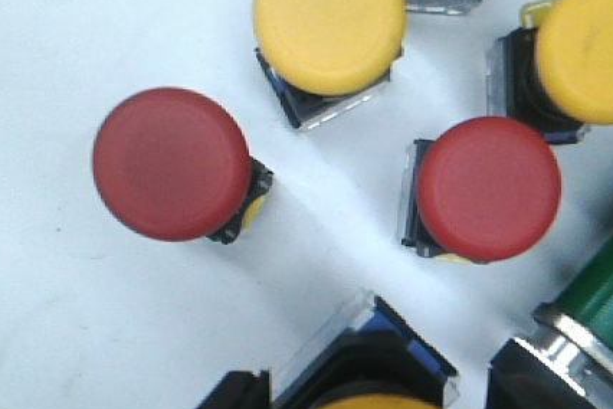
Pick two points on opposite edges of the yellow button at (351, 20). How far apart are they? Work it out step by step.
Physical size ≈ 3.8 cm
Edge pixels: (255, 20), (405, 20)
Size in the image = 405 - 255 = 150 px
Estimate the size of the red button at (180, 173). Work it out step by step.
Physical size ≈ 3.8 cm
Edge pixels: (115, 108), (226, 219)
Size in the image = sqrt((226 - 115)^2 + (219 - 108)^2) = 157 px
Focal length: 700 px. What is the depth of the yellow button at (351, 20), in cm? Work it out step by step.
Depth = focal length * physical size / size in the image = 700 * 3.8 / 150 = 17.7 cm
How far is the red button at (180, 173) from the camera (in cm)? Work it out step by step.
Depth = focal length * physical size / size in the image = 700 * 3.8 / 157 = 16.9 cm
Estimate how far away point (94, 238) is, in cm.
24.9
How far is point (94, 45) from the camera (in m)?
0.246
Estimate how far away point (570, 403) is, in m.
0.112
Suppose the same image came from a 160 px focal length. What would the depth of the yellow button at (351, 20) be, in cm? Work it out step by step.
Depth = focal length * physical size / size in the image = 160 * 3.8 / 150 = 4.1 cm
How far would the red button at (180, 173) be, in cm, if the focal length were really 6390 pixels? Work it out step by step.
Depth = focal length * physical size / size in the image = 6390 * 3.8 / 157 = 154.7 cm
